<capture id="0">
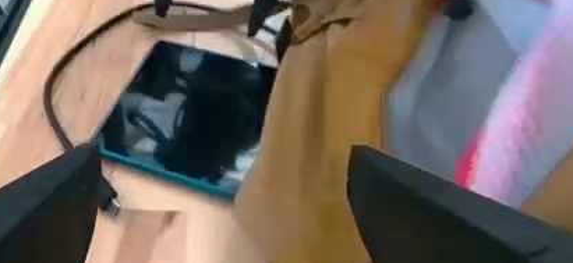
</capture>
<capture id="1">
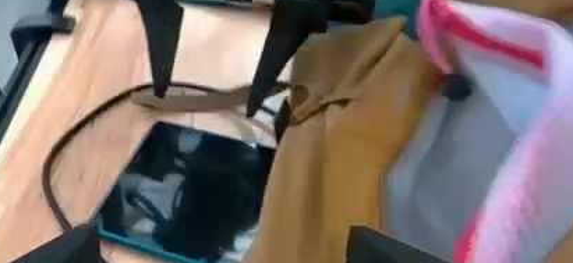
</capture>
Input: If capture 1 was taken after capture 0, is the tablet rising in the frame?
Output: No
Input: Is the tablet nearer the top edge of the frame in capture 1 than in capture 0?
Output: No
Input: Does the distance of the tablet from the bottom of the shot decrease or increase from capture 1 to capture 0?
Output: Increase
